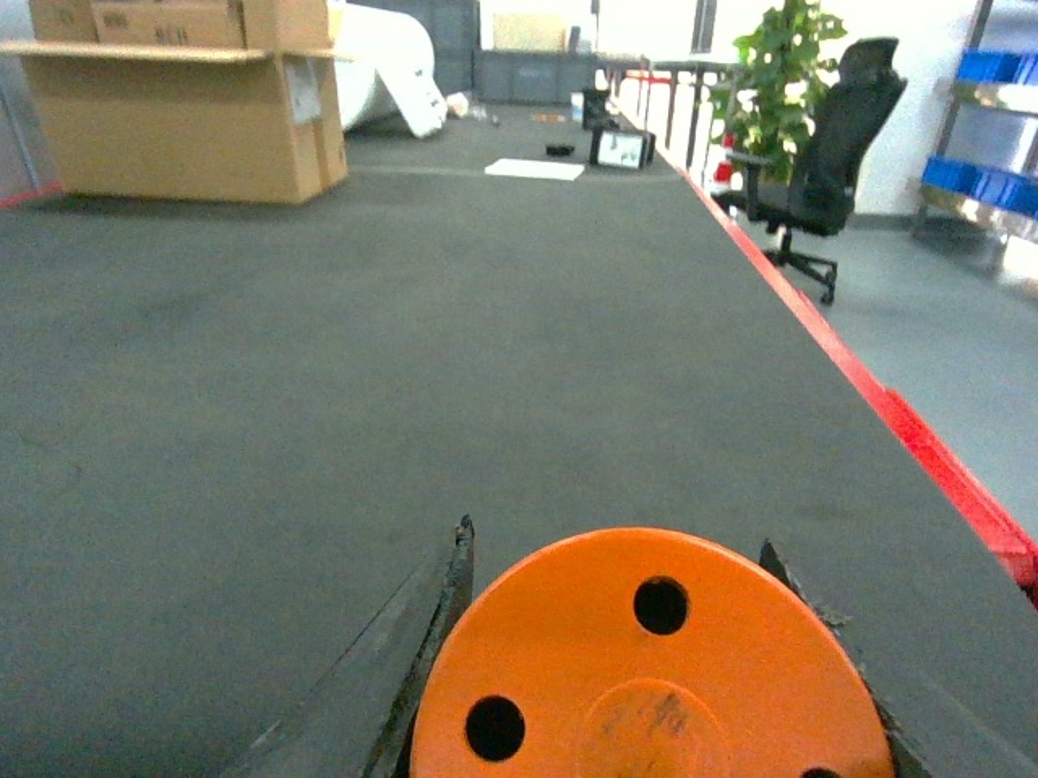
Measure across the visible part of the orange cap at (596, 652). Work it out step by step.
Physical span ≈ 4.1 cm
Opposite edges: (440, 652), (845, 652)
Apparent span = 845 - 440 = 405 px
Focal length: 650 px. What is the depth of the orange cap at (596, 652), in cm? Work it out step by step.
Depth = focal length · physical span / apparent span = 650 · 4.1 / 405 = 6.6 cm
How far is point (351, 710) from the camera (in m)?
0.063
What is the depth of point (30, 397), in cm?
57.7
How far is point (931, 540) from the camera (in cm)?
44.9
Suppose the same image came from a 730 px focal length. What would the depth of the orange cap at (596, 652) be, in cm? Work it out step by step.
Depth = focal length · physical span / apparent span = 730 · 4.1 / 405 = 7.4 cm
